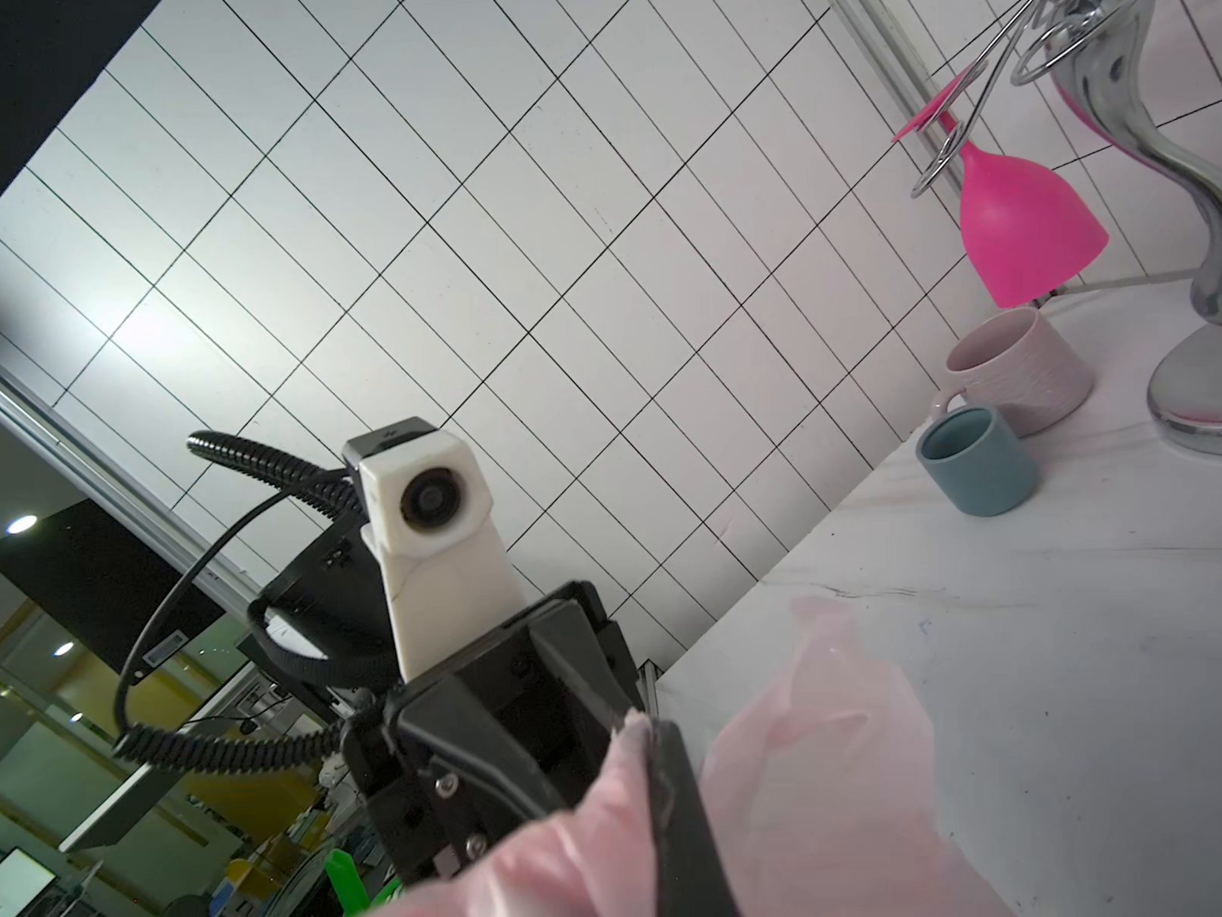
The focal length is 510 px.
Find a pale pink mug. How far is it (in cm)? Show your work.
Position in the image: (1013, 367)
Edge pixels: (963, 338), (1041, 429)
Size in the image = √((1041 − 963)² + (429 − 338)²) = 120 px
Actual size ≈ 11.5 cm
Distance = focal length × actual size ÷ size in the image = 510 × 11.5 ÷ 120 = 48.9 cm
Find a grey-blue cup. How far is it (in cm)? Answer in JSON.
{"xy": [977, 463], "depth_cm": 44.6}
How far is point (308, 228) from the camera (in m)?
0.59
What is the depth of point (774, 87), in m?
0.63
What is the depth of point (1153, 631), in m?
0.31
